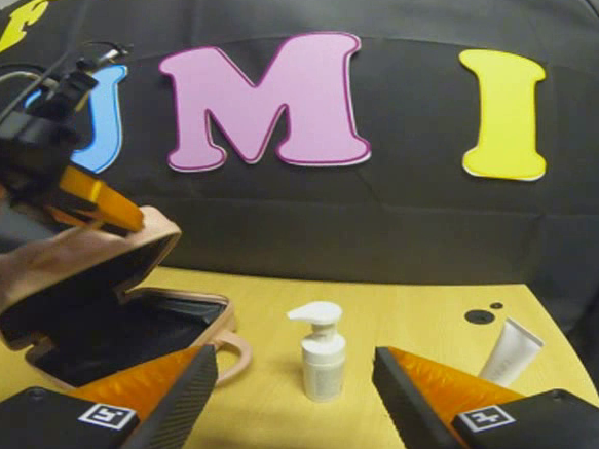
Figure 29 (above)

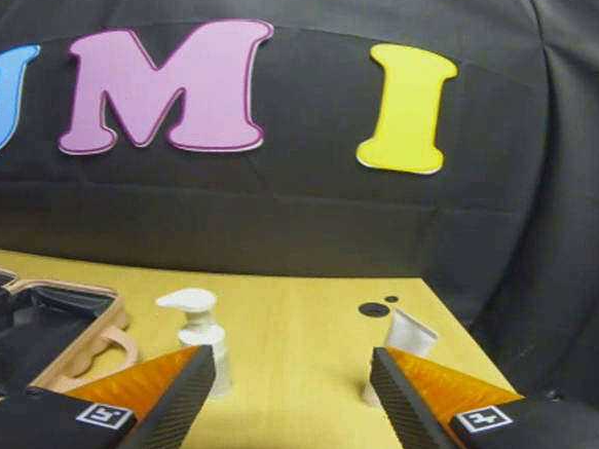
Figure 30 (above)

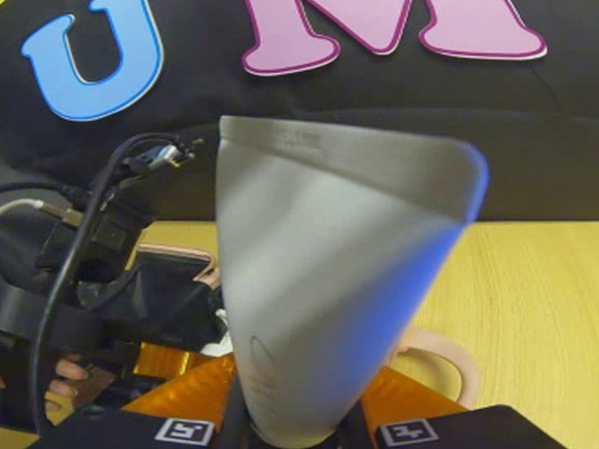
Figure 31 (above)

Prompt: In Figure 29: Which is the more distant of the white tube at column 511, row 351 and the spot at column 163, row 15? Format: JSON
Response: {"estimate": "spot at column 163, row 15"}

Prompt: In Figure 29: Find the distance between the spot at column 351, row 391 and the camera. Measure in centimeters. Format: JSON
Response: {"estimate_cm": 35.5}

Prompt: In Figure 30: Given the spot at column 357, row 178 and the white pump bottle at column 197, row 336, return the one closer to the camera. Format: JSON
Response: {"estimate": "white pump bottle at column 197, row 336"}

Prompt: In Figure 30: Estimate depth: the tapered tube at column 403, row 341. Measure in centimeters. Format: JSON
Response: {"estimate_cm": 28.2}

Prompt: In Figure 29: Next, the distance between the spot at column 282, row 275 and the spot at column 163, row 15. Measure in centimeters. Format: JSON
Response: {"estimate_cm": 67.4}

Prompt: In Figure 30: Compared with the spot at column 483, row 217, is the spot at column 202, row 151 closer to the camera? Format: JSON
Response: {"estimate": true}

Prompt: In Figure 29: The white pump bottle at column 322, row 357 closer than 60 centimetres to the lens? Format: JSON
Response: {"estimate": true}

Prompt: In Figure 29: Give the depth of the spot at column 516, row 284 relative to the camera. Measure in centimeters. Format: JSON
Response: {"estimate_cm": 56.3}

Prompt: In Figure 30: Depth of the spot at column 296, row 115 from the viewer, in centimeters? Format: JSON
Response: {"estimate_cm": 50.9}

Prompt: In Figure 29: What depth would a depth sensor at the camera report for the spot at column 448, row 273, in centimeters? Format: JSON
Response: {"estimate_cm": 58.5}

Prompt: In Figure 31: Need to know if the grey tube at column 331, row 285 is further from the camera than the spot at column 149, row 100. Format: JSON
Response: {"estimate": false}

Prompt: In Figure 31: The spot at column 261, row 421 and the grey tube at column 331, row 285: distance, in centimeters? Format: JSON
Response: {"estimate_cm": 7.0}

